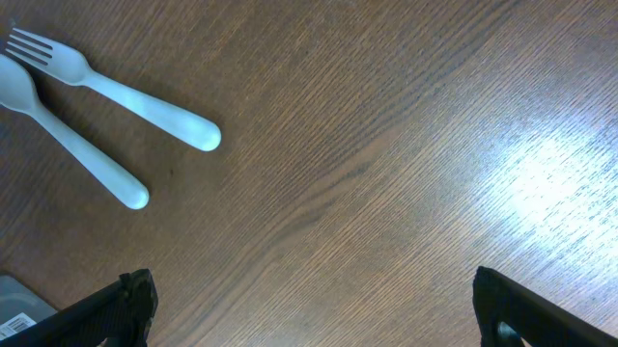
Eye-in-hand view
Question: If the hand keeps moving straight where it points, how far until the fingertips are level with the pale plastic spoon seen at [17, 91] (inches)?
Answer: 6.2 in

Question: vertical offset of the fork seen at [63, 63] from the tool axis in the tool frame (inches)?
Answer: 2.0 in up

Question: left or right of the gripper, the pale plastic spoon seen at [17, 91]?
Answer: Left

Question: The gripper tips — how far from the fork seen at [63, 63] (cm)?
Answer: 24.5 cm

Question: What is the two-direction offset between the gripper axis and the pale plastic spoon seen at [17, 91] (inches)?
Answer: 8.4 in left; 1.2 in up

